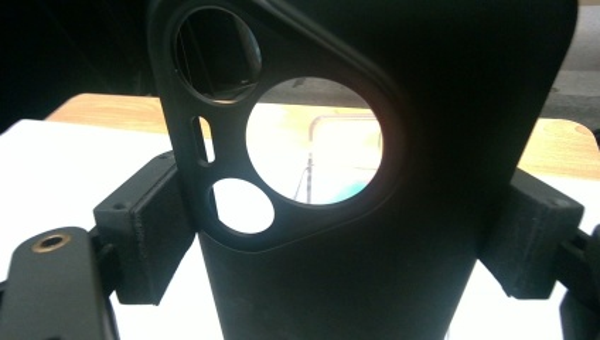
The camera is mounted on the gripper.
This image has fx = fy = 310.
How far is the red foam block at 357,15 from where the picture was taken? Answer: Not visible.
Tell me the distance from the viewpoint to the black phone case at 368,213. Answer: 8.0 cm.
